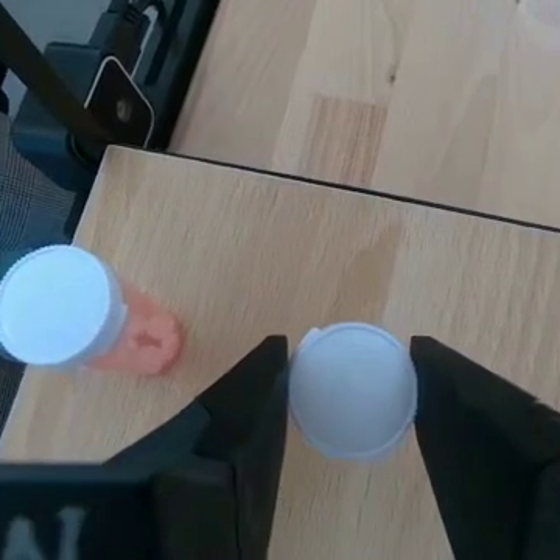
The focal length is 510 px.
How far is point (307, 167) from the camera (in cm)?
22.9
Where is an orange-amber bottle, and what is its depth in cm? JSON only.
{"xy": [64, 313], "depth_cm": 10.6}
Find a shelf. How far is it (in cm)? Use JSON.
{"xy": [492, 296], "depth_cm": 16.4}
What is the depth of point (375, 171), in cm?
22.6
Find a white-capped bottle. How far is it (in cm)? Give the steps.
Location: (350, 391)
Edge pixels: (353, 322), (353, 459)
Size in pixels = 459 - 322 = 137 px
Actual size: about 2.7 cm
Depth = focal length * actual size / size in pixels = 510 * 2.7 / 137 = 10.1 cm
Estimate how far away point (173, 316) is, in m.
0.165
